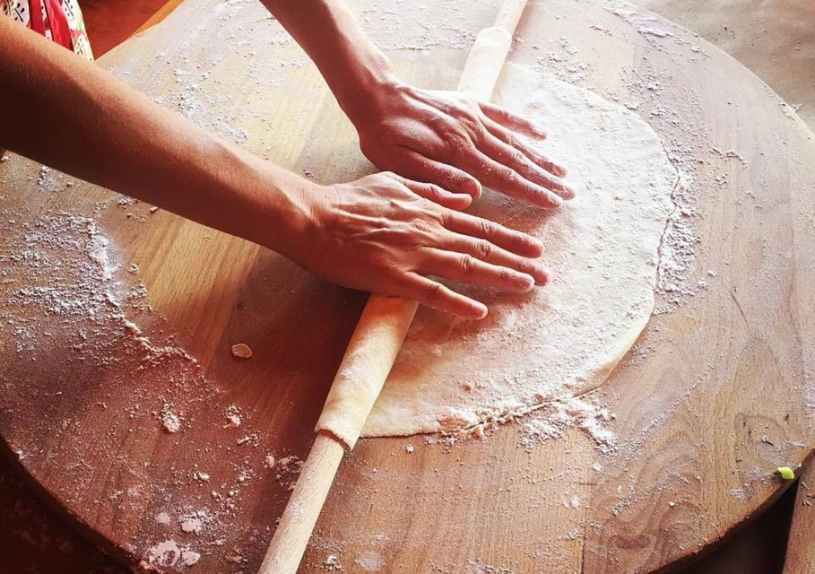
Question: Give me the range from the camera to the flat dough. A rough figure will do.
Answer: 73 centimetres

